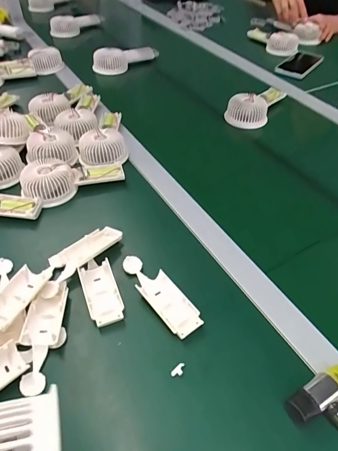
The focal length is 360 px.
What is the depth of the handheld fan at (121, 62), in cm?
89.7
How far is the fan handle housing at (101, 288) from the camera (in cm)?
44.4
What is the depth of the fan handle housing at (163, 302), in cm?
44.6
